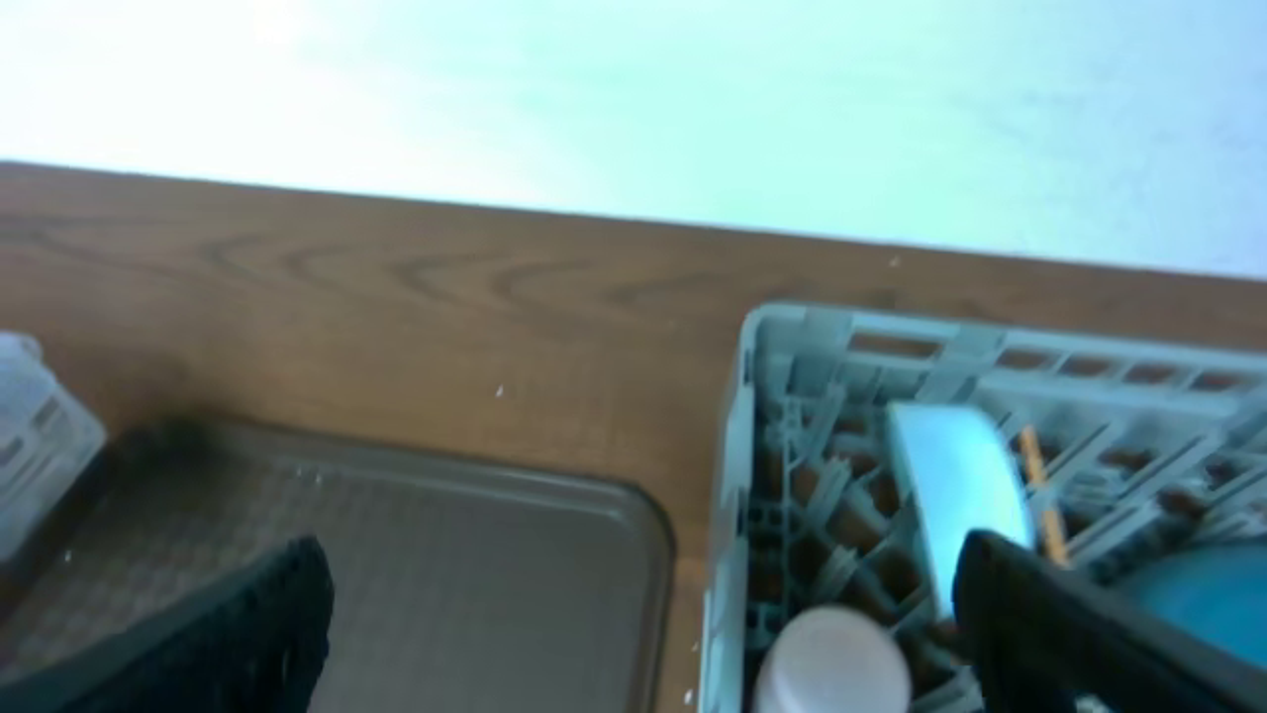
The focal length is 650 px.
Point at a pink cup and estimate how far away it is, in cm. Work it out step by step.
Pixel: (842, 664)
Endpoints: (765, 659), (903, 659)
Apparent span = 903 - 765 = 138 px
Actual span ≈ 5.9 cm
Depth = focal length * actual span / apparent span = 650 * 5.9 / 138 = 27.8 cm
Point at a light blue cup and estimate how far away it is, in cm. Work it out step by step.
Pixel: (955, 466)
Endpoints: (915, 512), (1020, 482)
Apparent span = sqrt((1020 - 915)^2 + (512 - 482)^2) = 109 px
Actual span ≈ 5.4 cm
Depth = focal length * actual span / apparent span = 650 * 5.4 / 109 = 32.2 cm
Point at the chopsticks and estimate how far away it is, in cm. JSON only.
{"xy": [1050, 525], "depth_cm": 40.2}
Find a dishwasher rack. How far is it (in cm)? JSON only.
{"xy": [735, 476], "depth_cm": 34.5}
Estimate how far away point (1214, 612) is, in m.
0.30
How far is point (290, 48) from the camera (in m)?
0.55
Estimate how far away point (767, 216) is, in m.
0.60
